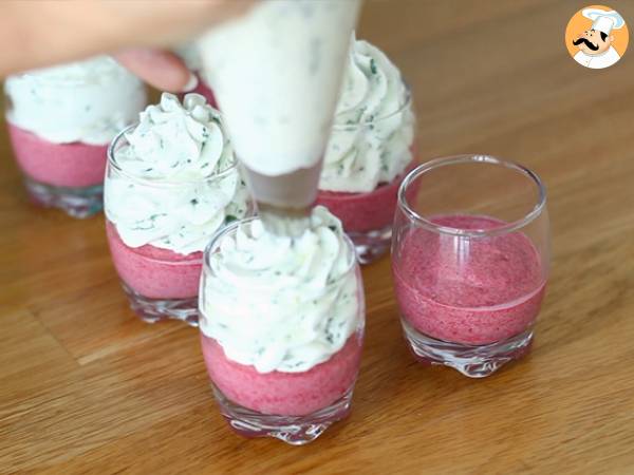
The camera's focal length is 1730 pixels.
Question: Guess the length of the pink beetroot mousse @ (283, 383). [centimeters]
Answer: 5.2

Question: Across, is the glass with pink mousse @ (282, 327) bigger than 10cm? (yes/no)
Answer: no

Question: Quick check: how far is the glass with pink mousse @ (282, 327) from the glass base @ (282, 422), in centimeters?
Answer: 4.6

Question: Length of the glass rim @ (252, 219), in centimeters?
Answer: 5.5

